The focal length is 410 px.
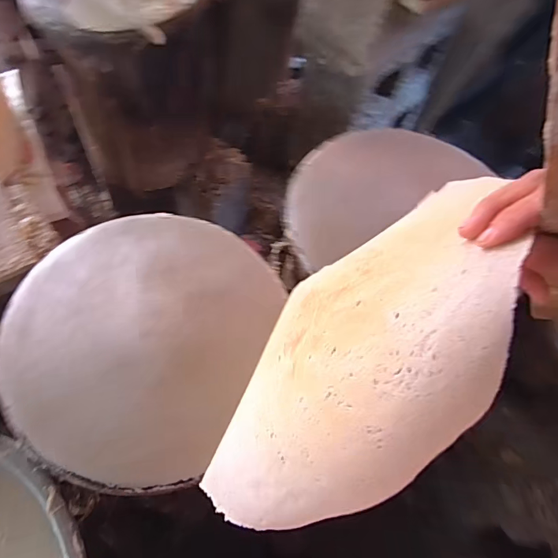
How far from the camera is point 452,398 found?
25.3 cm

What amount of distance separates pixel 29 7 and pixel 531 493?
151.1cm

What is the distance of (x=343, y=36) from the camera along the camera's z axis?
879 millimetres

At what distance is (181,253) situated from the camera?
0.592 m

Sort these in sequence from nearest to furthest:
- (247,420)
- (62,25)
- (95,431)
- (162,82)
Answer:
(247,420), (95,431), (62,25), (162,82)

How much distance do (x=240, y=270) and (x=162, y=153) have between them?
0.663 metres

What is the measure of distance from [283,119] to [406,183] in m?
0.753

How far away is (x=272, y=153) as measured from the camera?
58.48 inches

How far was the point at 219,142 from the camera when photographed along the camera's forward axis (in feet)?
4.352

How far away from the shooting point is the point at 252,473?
0.349 meters

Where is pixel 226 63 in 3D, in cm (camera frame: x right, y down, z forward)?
(-15.7, -62.0, 121.8)

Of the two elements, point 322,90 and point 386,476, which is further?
point 322,90

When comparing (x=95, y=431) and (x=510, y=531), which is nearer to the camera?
(x=95, y=431)

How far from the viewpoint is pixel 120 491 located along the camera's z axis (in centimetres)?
44.8

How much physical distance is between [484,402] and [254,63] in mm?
1264

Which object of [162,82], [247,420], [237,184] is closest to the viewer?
[247,420]

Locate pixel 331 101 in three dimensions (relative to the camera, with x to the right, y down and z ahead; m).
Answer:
(0.123, -0.435, 1.062)

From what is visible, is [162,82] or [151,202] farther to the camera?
[151,202]

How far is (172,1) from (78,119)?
0.432 meters

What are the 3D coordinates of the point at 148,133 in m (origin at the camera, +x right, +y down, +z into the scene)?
(-0.332, -0.364, 1.029)

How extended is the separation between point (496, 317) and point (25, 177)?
0.916 meters

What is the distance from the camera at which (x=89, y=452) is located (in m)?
0.456

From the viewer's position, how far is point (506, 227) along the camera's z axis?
0.827 ft
